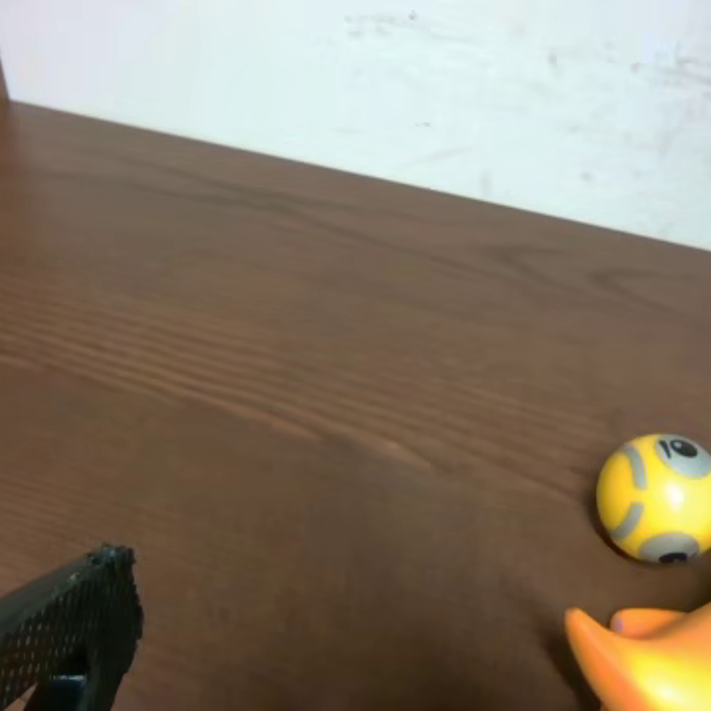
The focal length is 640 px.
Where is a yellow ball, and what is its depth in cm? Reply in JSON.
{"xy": [660, 482], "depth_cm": 27.3}
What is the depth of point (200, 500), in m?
0.296
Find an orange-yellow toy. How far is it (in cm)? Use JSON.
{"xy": [674, 660], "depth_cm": 20.2}
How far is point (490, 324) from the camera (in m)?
0.448
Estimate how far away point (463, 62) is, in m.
0.558
